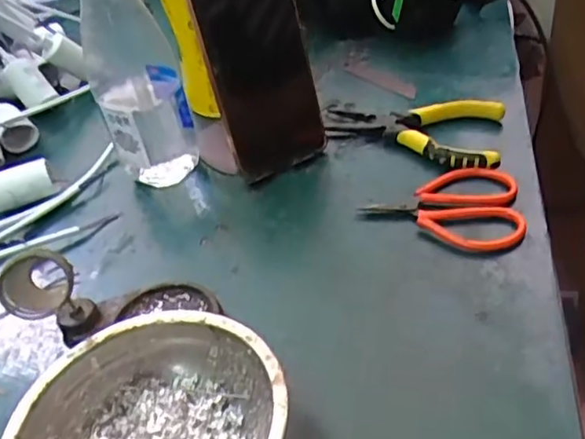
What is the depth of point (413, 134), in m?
0.489
